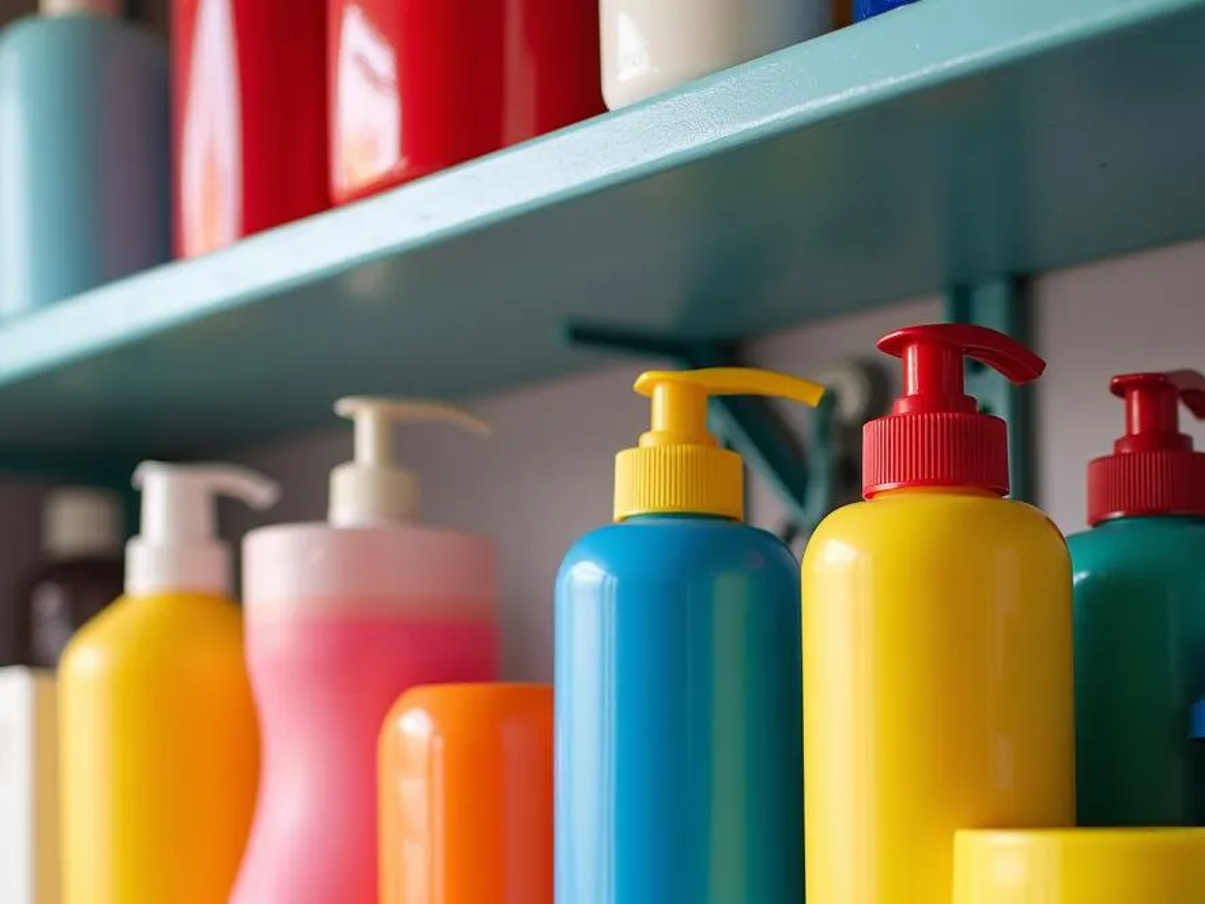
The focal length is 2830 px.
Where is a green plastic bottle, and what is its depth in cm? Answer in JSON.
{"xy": [1156, 611], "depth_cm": 76.4}
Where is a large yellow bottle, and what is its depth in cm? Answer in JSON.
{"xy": [921, 756], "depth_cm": 71.1}
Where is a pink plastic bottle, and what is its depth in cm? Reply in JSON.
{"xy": [325, 766], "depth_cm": 90.5}
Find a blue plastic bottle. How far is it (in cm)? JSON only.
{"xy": [679, 809], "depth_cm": 76.3}
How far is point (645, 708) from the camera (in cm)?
76.3
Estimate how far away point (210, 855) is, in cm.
95.5
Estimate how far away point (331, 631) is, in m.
0.904
